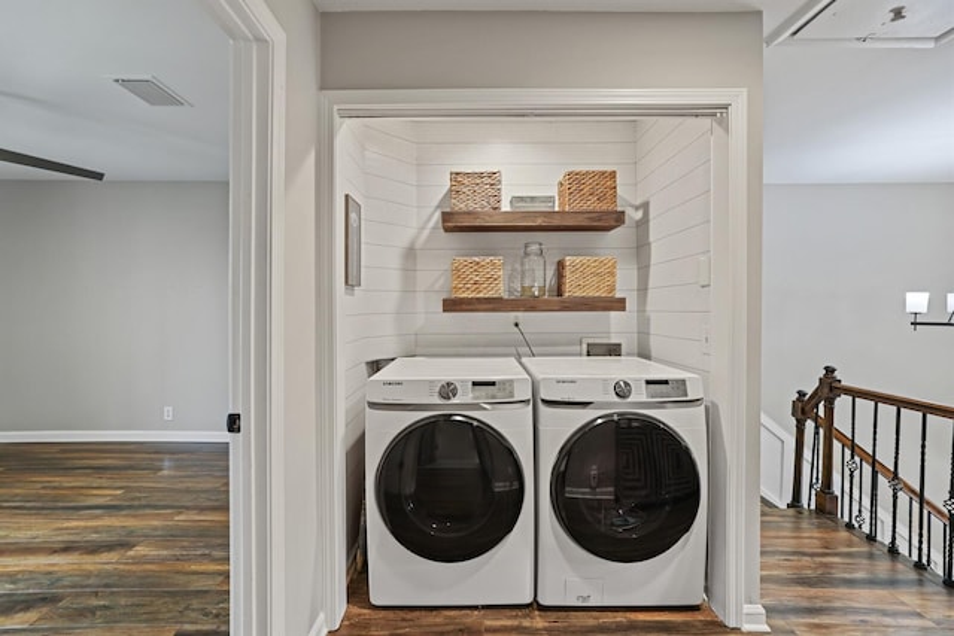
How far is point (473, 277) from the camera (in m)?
3.242
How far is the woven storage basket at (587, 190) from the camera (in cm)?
321.9
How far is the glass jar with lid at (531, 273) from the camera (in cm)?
341.0
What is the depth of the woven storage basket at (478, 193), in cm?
323.4
